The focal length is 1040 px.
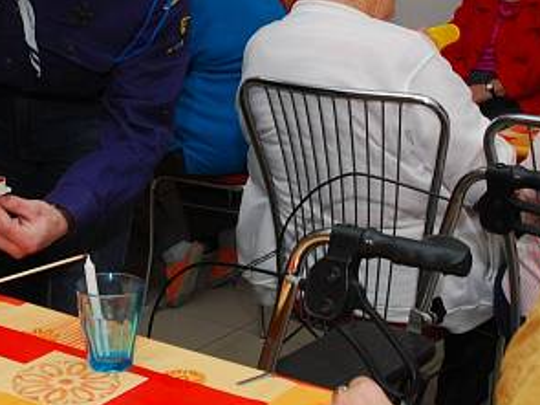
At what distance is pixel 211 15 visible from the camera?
362cm

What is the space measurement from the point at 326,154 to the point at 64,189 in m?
0.90

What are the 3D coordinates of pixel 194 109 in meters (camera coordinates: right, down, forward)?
(-0.26, -0.33, 3.62)

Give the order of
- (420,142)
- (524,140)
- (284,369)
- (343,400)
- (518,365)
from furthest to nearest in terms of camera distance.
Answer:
(524,140)
(420,142)
(284,369)
(343,400)
(518,365)

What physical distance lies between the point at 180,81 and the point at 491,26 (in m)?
3.20

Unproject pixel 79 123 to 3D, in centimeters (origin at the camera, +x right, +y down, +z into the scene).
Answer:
(-39, -16, 211)

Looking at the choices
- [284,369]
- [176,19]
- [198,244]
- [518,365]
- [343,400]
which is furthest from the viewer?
[198,244]

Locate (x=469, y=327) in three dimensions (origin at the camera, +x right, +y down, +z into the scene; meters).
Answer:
(0.51, 0.31, 2.73)

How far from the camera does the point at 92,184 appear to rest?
1946 millimetres

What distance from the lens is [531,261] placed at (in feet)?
8.43

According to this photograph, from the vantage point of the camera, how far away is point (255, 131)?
2760mm

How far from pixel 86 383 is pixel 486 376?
177cm

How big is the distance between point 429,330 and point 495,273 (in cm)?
23

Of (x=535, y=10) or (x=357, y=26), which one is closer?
(x=357, y=26)

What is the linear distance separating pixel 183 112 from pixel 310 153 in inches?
38.5

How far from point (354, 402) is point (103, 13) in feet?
3.53

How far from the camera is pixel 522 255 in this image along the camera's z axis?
2.59 metres

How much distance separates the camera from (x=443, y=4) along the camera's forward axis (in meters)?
5.46

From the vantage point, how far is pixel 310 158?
2765 mm

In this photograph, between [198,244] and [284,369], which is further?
[198,244]

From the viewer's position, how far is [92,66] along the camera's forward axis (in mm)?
2027

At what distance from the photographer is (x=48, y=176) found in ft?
7.15

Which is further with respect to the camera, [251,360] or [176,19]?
[251,360]
